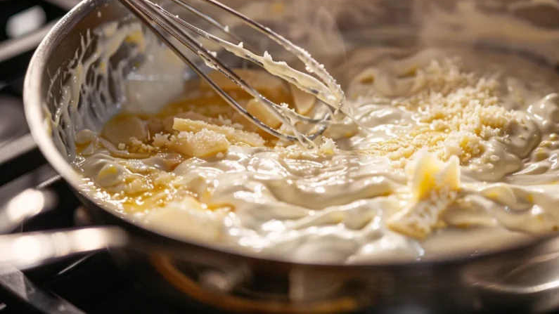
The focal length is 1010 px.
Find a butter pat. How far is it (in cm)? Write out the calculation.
Pixel: (427, 193)
Edge pixels: (409, 235), (451, 156)
Span in the image = sqrt((451 - 409)**2 + (235 - 156)**2) = 89 px
Real span ~ 3.7 cm
Depth = focal length * real span / span in the image = 1010 * 3.7 / 89 = 42.0 cm
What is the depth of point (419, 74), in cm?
55.1
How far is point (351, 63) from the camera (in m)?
0.575
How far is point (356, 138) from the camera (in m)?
0.504
